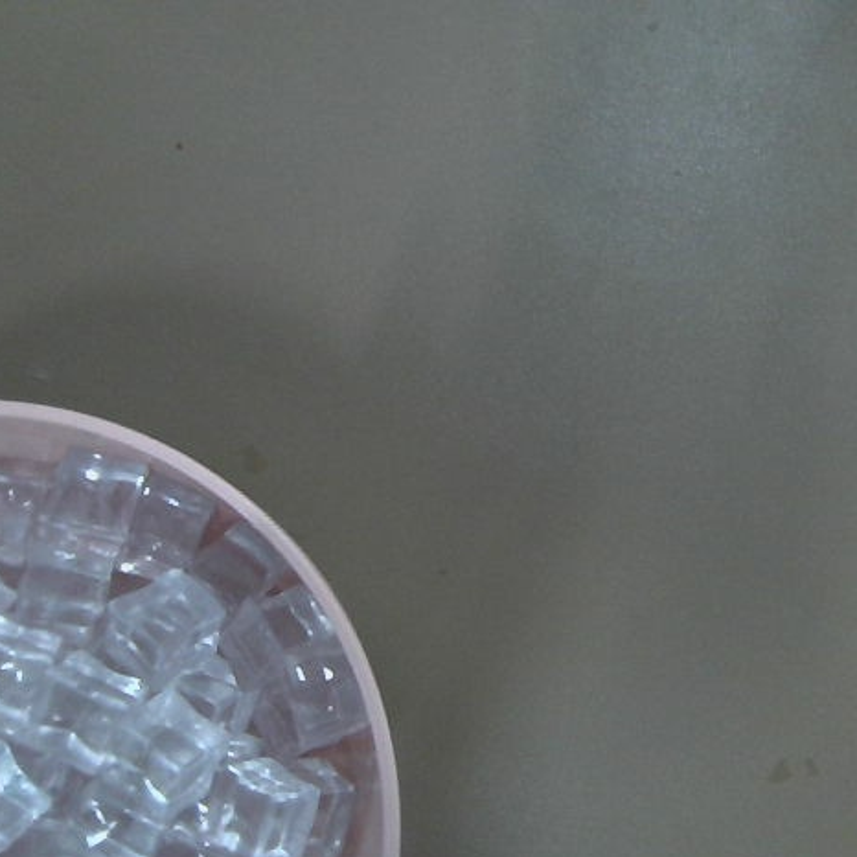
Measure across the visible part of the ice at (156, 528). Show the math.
Real size ≈ 1.9 cm
Edges: (132, 518), (195, 545)
Apparent size = √((195 − 132)² + (545 − 518)²) = 69 px
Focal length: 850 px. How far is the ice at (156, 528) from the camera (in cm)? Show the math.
Distance from the camera = focal length × real size ÷ apparent size = 850 × 1.9 ÷ 69 = 23.4 cm
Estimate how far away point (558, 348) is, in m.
0.298
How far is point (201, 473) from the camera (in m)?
0.202
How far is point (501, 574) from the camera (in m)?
0.294
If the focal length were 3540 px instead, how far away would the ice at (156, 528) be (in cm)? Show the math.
Distance from the camera = focal length × real size ÷ apparent size = 3540 × 1.9 ÷ 69 = 97.5 cm
